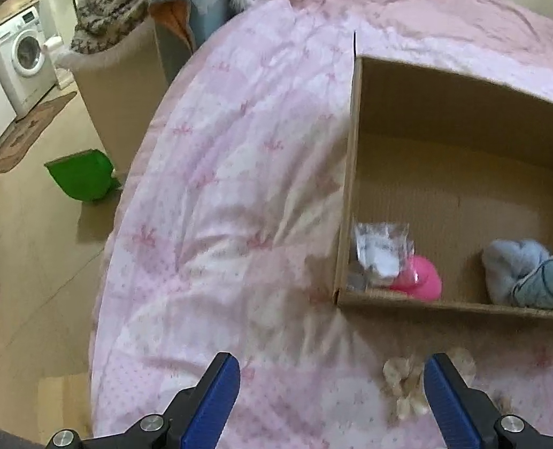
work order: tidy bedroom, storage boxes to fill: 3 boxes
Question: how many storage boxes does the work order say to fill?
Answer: the work order says to fill 3 boxes.

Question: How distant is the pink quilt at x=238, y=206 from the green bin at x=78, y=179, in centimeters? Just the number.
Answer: 95.2

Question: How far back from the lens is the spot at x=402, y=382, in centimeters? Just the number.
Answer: 20.1

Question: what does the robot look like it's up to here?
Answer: it seems to be picking up small items from the bed and putting them in a box.

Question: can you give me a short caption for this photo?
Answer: gripper over a bed beside an open box

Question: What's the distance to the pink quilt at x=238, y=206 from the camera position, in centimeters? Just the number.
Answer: 33.2

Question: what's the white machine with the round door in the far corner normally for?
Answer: it's normally used for washing clothes.

